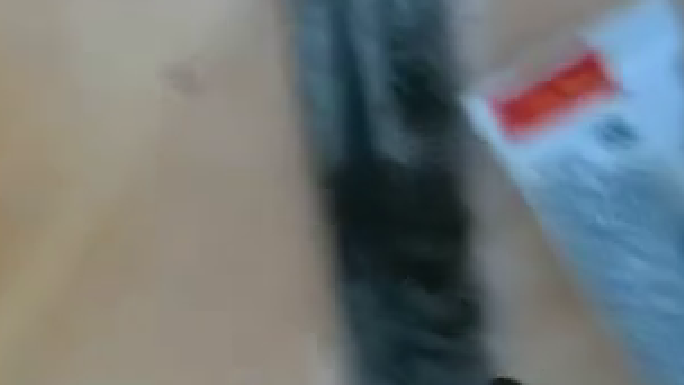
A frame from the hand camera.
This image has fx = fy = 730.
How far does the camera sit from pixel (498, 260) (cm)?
14.1 centimetres
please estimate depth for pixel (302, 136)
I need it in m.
0.144 metres
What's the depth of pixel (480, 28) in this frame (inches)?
5.3 inches
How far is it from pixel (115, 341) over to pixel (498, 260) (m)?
0.086 metres
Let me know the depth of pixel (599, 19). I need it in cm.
13.0 centimetres
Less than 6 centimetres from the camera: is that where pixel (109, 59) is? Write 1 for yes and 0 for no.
0
